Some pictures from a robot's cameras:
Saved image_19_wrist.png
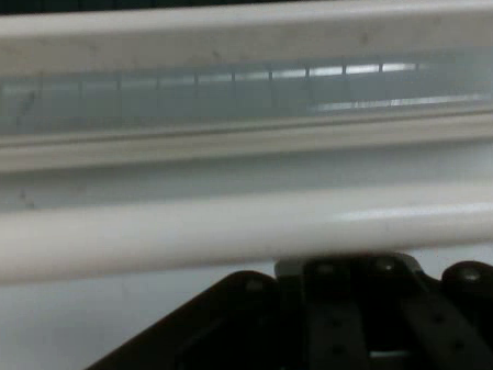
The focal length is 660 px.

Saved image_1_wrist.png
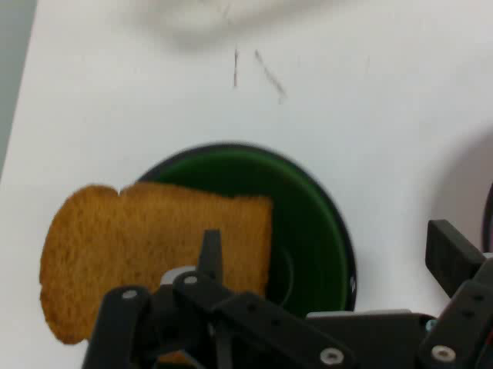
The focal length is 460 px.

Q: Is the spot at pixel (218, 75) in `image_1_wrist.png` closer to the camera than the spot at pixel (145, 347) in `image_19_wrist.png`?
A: no
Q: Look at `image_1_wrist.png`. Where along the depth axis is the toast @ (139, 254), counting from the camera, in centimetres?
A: 23.7 centimeters
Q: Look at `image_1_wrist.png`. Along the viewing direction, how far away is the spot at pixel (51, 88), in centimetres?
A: 33.3 centimeters
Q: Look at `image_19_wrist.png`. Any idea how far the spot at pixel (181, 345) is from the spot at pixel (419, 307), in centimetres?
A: 4.4 centimeters
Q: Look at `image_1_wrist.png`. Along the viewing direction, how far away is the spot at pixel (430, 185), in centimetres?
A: 27.9 centimeters
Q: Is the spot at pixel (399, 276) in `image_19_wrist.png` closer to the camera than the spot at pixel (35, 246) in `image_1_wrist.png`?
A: yes
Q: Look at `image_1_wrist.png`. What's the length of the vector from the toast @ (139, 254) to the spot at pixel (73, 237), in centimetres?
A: 3.5 centimeters
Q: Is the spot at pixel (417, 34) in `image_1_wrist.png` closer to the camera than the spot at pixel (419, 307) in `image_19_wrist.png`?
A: no
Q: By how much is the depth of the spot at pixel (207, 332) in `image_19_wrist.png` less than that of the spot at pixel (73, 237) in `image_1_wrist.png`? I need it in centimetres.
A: 11.3 centimeters
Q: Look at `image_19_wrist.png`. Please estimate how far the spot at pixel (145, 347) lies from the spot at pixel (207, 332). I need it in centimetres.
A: 1.2 centimeters
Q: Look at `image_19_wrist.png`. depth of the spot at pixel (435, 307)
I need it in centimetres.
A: 12.3 centimeters
